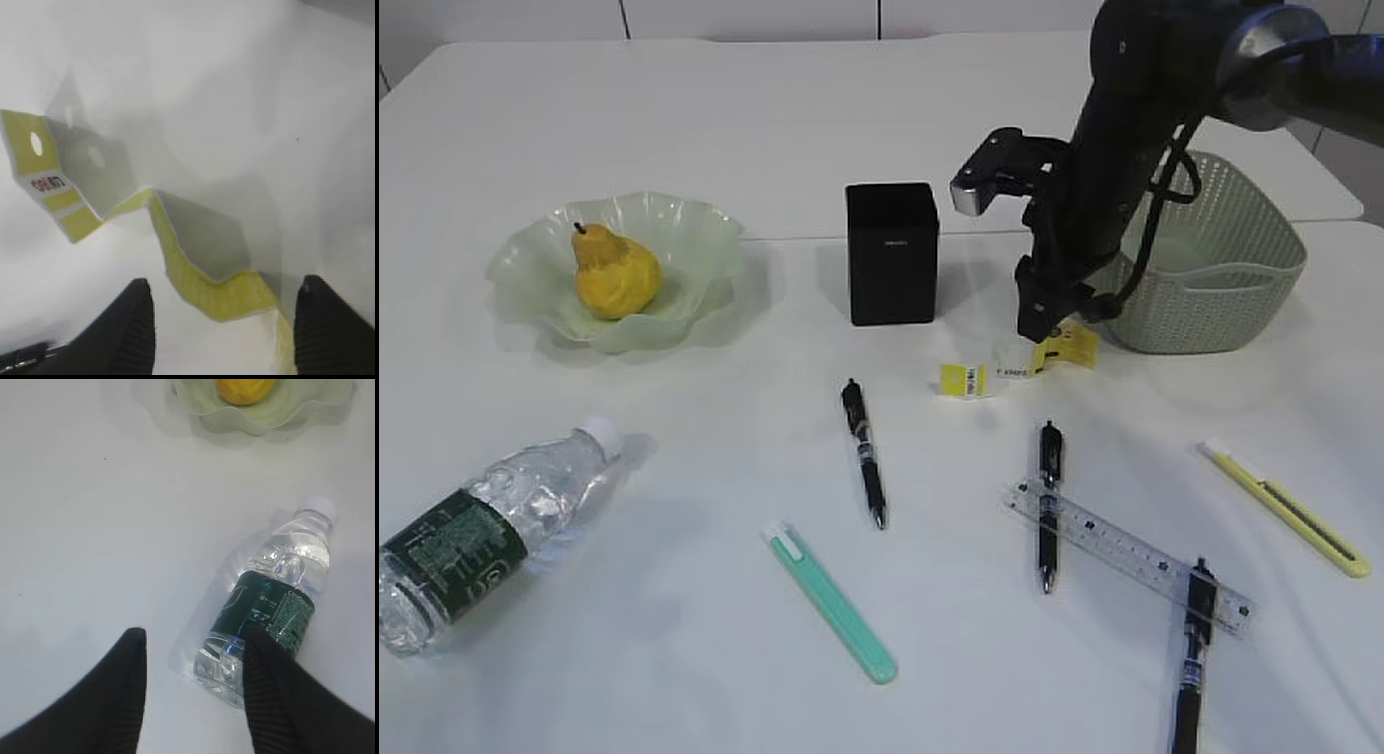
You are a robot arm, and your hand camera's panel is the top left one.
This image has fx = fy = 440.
<question>To get the tool pointing straight at the crumpled yellow-and-white paper strip located at (218, 299), which way do I go and by how much? Give it in inches. Roughly is fine. Say it as you would aloud.</question>
<answer>zero inches left / one inch down</answer>
<question>fingertips to the crumpled yellow-and-white paper strip located at (218, 299), forward component along the approach axis only? Give it in inches. Roughly is fine. Say it as you would aloud.</question>
<answer>one inch</answer>
